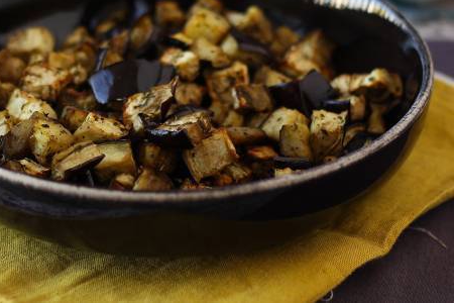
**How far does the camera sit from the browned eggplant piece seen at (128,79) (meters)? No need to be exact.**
0.46m.

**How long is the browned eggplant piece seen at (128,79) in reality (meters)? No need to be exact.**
0.03m.

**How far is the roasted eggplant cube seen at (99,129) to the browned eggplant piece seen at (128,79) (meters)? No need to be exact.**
0.04m.

